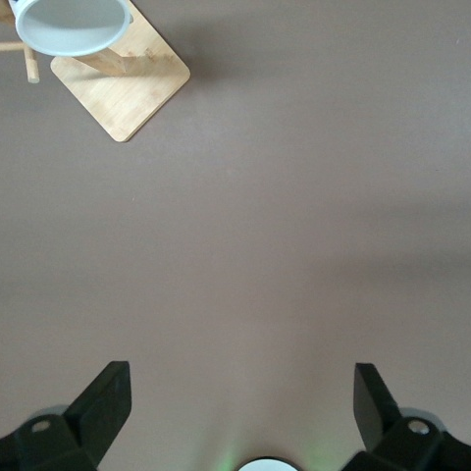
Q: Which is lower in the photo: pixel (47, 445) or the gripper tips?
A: pixel (47, 445)
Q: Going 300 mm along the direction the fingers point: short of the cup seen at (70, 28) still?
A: no
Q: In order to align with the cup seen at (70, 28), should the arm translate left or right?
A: left
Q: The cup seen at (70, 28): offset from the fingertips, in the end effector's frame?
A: left: 160 mm, up: 230 mm and forward: 184 mm
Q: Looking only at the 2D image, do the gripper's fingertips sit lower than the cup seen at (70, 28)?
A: yes
